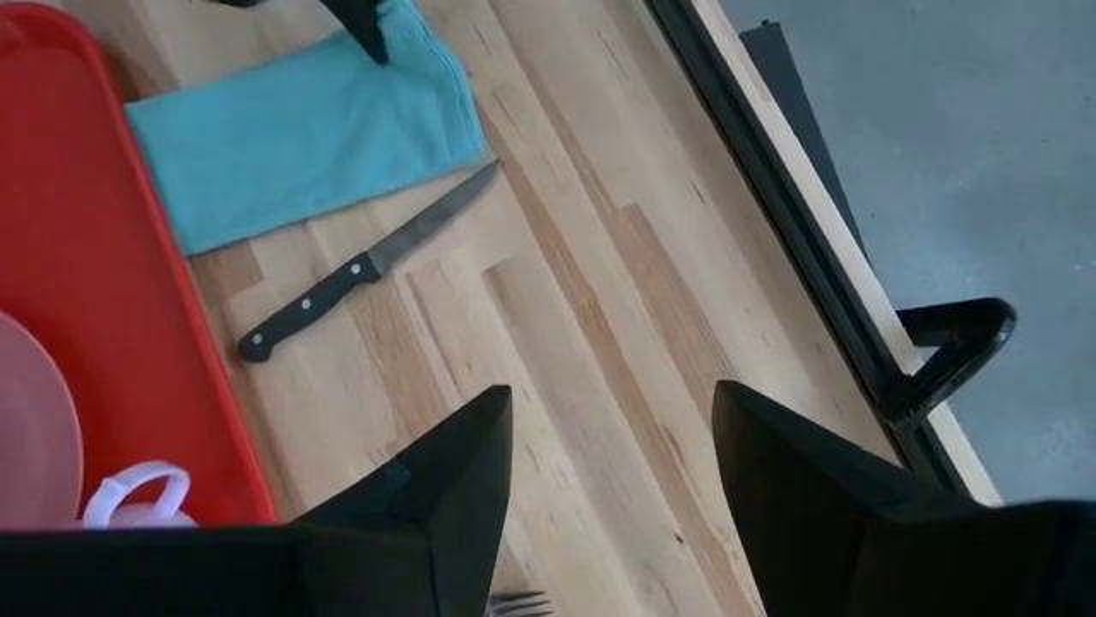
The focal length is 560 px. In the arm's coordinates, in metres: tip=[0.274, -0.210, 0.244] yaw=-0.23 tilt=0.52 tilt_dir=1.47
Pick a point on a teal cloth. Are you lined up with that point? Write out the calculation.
Teal cloth: at (321, 129)
Spot straight below the gripper: (601, 400)
Gap right in the picture: about -0.192 m
Gap up in the picture: about 0.182 m
Picture right, in the arm's axes = (cos(yaw), sin(yaw)) = (cos(-0.23), sin(-0.23)) = (0.974, -0.228)
Picture up, in the arm's axes = (-sin(yaw), cos(yaw)) = (0.228, 0.974)
Move = gap right * picture right + gap up * picture up = -0.192 * (0.974, -0.228) + 0.182 * (0.228, 0.974) = (-0.146, 0.221) m
Goal = tip + move = (0.274, -0.210) + (-0.146, 0.221) = (0.128, 0.011) m
Length of the move = sqrt((-0.146)^2 + 0.221^2) = 0.265 m
Lined up (within 0.02 m)? 0.265 >= 0.02, so no
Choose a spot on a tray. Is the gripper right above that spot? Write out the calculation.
Tray: at (96, 288)
Spot straight below the gripper: (601, 400)
Gap right in the picture: about -0.347 m
Gap up in the picture: about 0.073 m
Picture right, in the arm's axes = (cos(yaw), sin(yaw)) = (cos(-0.23), sin(-0.23)) = (0.974, -0.228)
Picture up, in the arm's axes = (-sin(yaw), cos(yaw)) = (0.228, 0.974)
Move = gap right * picture right + gap up * picture up = -0.347 * (0.974, -0.228) + 0.073 * (0.228, 0.974) = (-0.321, 0.150) m
Goal = tip + move = (0.274, -0.210) + (-0.321, 0.150) = (-0.047, -0.060) m
Length of the move = sqrt((-0.321)^2 + 0.150^2) = 0.354 m
Lined up (within 0.02 m)? 0.354 >= 0.02, so no
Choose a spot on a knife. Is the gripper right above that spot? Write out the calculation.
Knife: at (363, 271)
Spot straight below the gripper: (601, 400)
Gap right in the picture: about -0.156 m
Gap up in the picture: about 0.082 m
Picture right, in the arm's axes = (cos(yaw), sin(yaw)) = (cos(-0.23), sin(-0.23)) = (0.974, -0.228)
Picture up, in the arm's axes = (-sin(yaw), cos(yaw)) = (0.228, 0.974)
Move = gap right * picture right + gap up * picture up = -0.156 * (0.974, -0.228) + 0.082 * (0.228, 0.974) = (-0.133, 0.115) m
Goal = tip + move = (0.274, -0.210) + (-0.133, 0.115) = (0.141, -0.095) m
Length of the move = sqrt((-0.133)^2 + 0.115^2) = 0.176 m
Lined up (within 0.02 m)? 0.176 >= 0.02, so no
